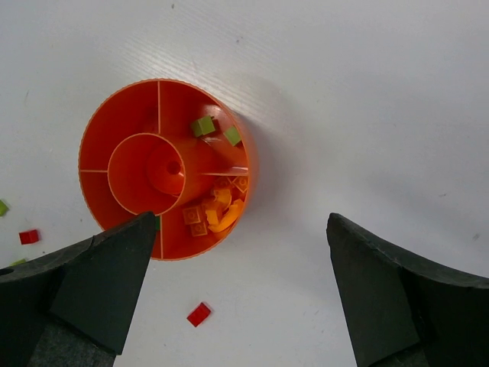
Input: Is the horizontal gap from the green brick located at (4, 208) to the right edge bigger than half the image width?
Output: Yes
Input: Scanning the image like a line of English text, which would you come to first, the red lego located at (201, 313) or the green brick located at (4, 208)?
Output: The green brick
